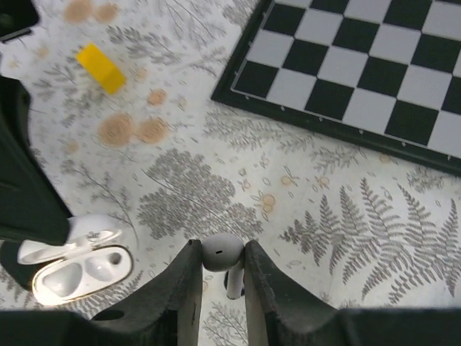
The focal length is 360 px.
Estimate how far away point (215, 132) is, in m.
0.355
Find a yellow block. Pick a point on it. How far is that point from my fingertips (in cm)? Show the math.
Where the fingertips would meet: at (223, 248), depth ≈ 14.9 cm
Yellow block: at (95, 62), depth ≈ 37.7 cm
Ahead = object depth − fingertip depth = 37.7 − 14.9 = 22.8 cm
Right of the fingertips ≈ -13.6 cm
Down from the fingertips ≈ -16.8 cm
Straight-line distance = √(ahead² + right² + down²) = √(22.8² + (-13.6)² + (-16.8)²) = 31.4 cm
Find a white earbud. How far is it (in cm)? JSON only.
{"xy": [222, 246], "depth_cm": 14.3}
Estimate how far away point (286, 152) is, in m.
0.336
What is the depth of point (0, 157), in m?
0.182
